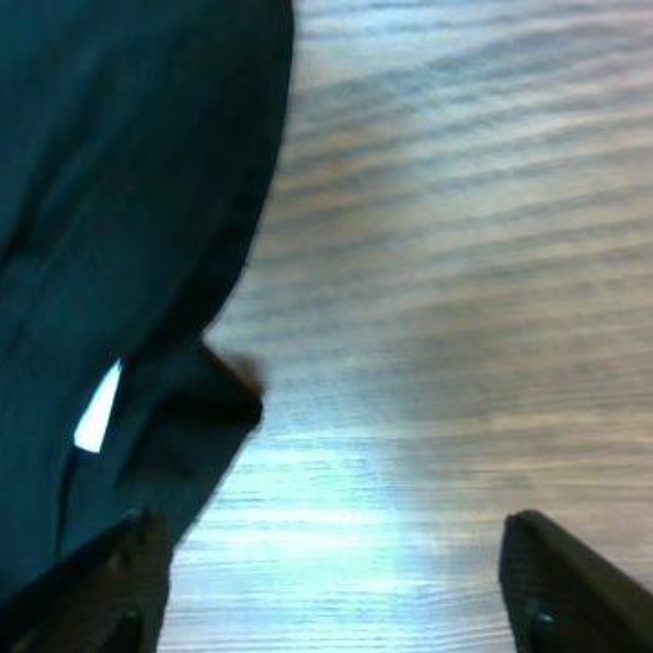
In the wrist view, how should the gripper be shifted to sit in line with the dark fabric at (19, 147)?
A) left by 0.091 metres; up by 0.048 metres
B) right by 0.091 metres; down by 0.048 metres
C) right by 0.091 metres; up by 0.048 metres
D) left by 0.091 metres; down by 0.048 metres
A
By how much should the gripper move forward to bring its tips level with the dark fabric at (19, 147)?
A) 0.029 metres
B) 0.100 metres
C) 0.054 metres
B
